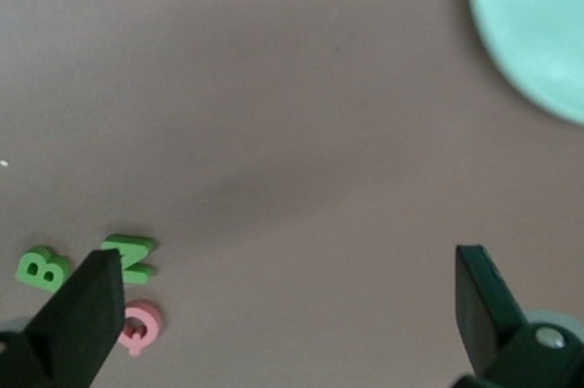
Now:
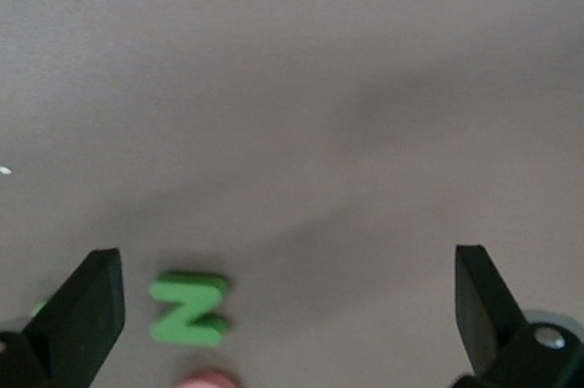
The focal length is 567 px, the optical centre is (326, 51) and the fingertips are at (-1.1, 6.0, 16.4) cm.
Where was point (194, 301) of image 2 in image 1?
[130, 254]
